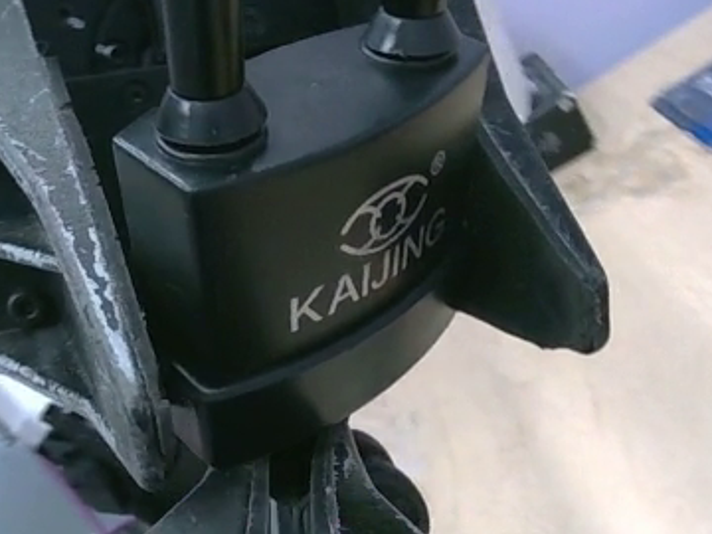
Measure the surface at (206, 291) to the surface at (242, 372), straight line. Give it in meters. 0.014 m.
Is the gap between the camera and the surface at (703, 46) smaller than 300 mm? No.
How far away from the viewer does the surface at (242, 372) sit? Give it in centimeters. 9.9 cm.
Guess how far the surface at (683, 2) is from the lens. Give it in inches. 27.3 in.
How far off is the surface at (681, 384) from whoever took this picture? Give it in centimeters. 42.3 cm.
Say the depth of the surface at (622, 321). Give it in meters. 0.479 m.
